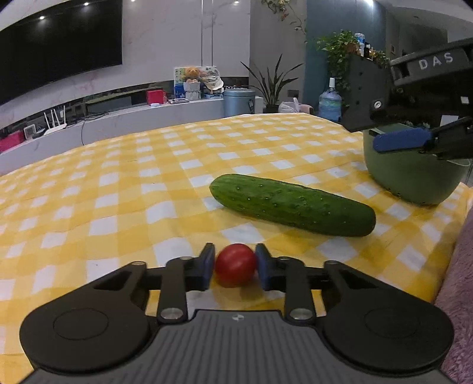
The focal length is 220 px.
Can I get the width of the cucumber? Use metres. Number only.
0.036
